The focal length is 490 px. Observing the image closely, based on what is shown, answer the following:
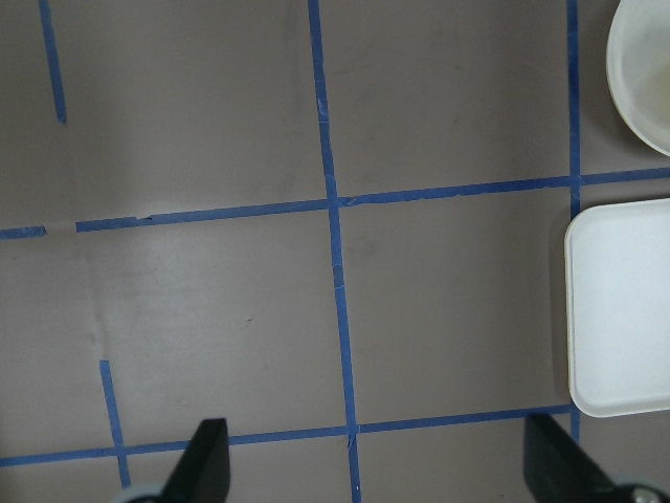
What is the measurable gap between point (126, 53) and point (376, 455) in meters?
0.47

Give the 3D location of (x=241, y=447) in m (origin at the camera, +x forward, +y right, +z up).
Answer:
(0.519, -0.102, -0.210)

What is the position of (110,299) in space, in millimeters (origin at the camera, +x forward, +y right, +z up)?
(487, -227, -48)

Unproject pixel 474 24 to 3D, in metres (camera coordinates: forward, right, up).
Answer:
(0.447, 0.127, 0.209)

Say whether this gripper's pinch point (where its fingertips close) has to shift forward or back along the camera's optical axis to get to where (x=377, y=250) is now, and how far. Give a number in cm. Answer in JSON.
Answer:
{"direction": "forward", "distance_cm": 32.4}

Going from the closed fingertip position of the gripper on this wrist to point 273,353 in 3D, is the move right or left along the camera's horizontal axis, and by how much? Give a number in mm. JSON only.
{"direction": "left", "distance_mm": 77}

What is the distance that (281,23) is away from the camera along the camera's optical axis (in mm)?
444

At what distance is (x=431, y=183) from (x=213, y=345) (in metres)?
0.27

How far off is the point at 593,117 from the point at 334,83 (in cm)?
24.9

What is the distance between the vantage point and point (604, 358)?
0.51m

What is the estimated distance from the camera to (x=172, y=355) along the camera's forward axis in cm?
49.9

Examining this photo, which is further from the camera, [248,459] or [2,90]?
[248,459]

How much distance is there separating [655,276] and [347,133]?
0.34 meters

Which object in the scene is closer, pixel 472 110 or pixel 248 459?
pixel 472 110

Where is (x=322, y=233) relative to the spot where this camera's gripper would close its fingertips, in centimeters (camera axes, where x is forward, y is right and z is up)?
(31.9, -2.6, 7.6)

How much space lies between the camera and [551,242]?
1.593 ft

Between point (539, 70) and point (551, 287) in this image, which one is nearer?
point (539, 70)

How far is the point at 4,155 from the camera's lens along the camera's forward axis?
0.46m

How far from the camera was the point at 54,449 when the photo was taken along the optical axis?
1.693 feet

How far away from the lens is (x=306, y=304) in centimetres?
49.2

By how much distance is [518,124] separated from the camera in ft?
1.52

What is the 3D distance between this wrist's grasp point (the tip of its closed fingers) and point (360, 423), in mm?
378

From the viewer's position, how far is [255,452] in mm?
521

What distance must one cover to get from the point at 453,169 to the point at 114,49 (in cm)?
33.5

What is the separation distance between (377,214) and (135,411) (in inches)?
12.78
